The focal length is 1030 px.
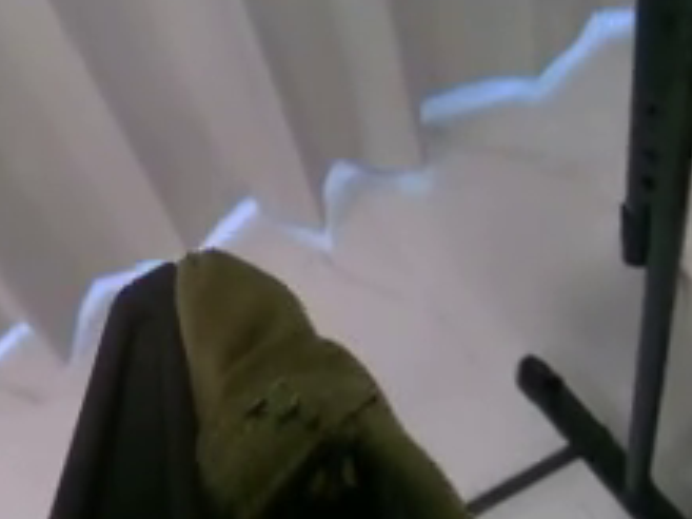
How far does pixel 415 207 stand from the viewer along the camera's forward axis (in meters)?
1.544

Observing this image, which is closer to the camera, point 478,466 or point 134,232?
point 478,466

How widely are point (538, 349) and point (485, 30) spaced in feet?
1.521

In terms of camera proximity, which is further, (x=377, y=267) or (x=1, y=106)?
(x=377, y=267)

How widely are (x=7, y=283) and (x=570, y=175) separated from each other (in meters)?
0.794

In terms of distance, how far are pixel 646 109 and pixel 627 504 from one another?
0.606 meters

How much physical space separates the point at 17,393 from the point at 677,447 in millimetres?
880

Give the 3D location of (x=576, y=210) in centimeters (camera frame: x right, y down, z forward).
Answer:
(30.0, -6.3, 149.3)

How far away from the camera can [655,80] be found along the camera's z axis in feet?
2.366

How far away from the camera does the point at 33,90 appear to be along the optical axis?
1235mm

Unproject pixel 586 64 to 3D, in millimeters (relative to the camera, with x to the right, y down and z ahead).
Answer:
(339, -283, 1641)

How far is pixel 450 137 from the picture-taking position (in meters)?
1.605

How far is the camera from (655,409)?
41.43 inches

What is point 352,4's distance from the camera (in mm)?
1337

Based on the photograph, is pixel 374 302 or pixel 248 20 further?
pixel 374 302

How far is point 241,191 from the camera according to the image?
1.539 metres

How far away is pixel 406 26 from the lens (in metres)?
1.394

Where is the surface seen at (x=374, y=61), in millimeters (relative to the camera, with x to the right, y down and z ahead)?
(31, -258, 1408)

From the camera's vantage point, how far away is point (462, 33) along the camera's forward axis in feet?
5.002

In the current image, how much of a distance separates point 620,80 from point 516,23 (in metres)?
0.183

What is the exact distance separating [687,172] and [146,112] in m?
0.749
